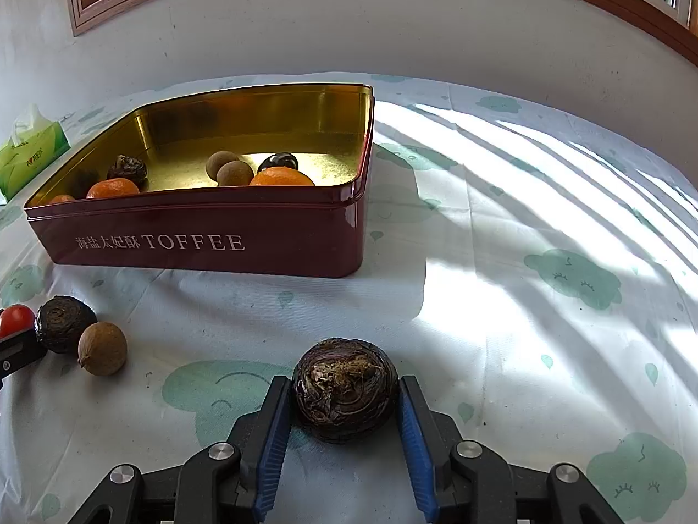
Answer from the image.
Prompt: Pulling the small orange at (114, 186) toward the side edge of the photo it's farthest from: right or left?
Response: right

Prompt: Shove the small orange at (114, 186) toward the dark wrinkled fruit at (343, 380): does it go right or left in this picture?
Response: right

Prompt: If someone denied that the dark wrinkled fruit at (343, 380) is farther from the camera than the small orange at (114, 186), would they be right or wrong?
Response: right

